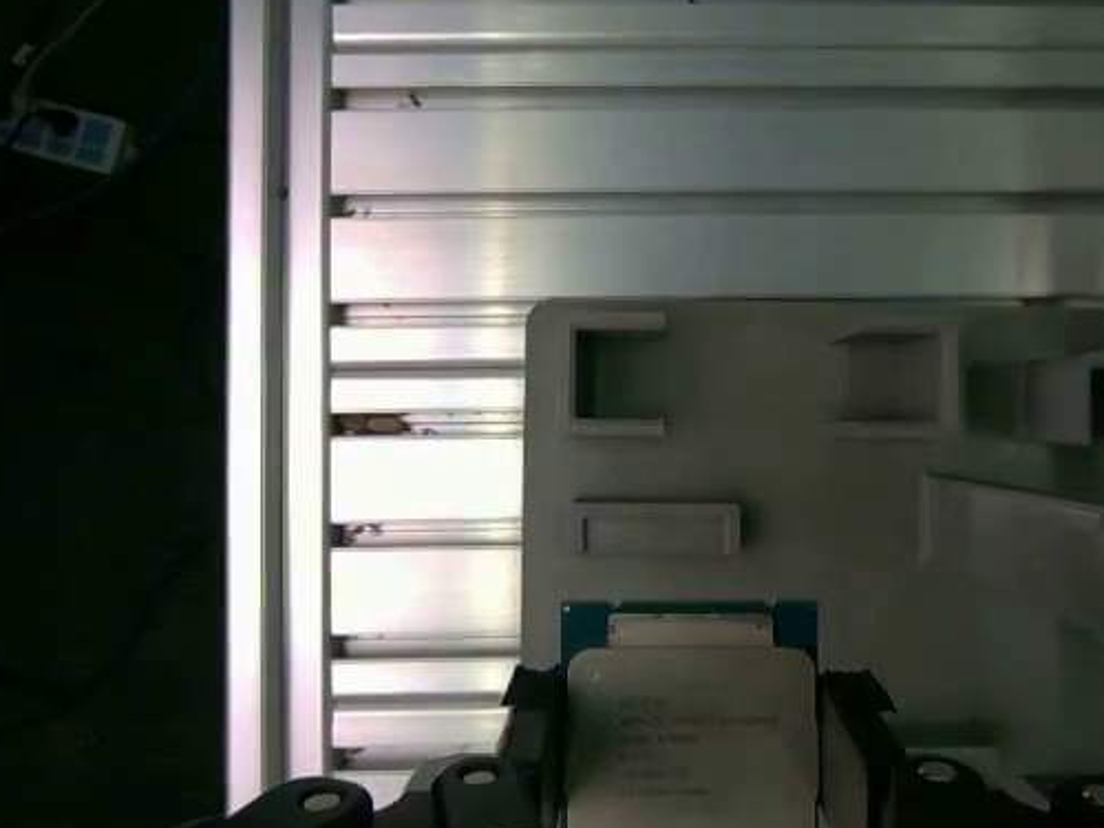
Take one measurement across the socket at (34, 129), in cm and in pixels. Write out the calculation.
Actual size ≈ 7.0 cm
Endpoints: (28, 153), (42, 100)
Size in the image = √((42 − 28)² + (153 − 100)²) = 55 px
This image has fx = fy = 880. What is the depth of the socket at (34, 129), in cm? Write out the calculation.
Depth = focal length × actual size / size in the image = 880 × 7.0 / 55 = 112.0 cm
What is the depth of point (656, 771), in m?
0.142
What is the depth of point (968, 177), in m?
0.324
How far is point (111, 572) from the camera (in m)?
1.103
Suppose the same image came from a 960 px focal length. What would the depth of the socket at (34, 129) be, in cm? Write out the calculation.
Depth = focal length × actual size / size in the image = 960 × 7.0 / 55 = 122.2 cm
